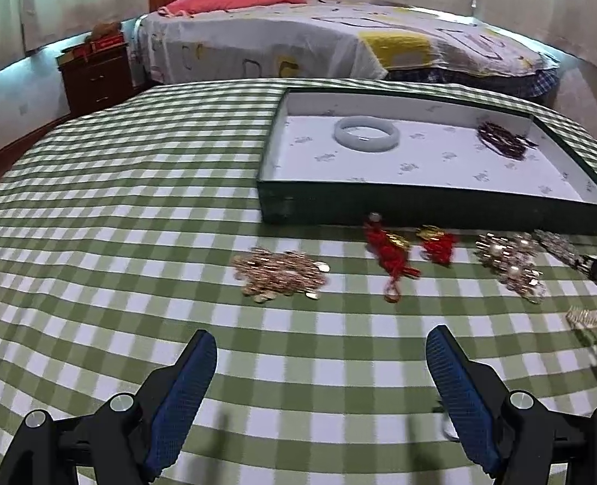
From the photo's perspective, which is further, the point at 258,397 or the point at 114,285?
the point at 114,285

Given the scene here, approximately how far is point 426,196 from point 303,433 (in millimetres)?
161

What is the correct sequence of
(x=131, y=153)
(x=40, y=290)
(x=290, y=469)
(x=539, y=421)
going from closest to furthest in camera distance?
(x=539, y=421) < (x=290, y=469) < (x=40, y=290) < (x=131, y=153)

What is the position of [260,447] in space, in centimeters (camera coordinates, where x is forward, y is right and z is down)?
(12.7, -1.8, 8.9)

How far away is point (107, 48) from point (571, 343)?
2.290m

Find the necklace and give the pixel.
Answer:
(589, 318)

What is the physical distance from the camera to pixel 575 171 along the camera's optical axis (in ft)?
0.886

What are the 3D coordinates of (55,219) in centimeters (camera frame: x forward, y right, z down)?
(25.3, -22.8, -2.3)

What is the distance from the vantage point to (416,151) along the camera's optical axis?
31.5cm

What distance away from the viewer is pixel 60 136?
40.0cm

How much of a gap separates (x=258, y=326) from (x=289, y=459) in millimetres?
73

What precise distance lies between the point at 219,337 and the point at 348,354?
68mm

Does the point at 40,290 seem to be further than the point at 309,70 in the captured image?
No

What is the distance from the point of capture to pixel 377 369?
15.4 centimetres

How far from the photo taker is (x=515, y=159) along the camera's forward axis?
0.315 m

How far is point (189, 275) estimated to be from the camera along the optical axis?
202mm

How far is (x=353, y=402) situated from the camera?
0.465 ft

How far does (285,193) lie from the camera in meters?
0.214
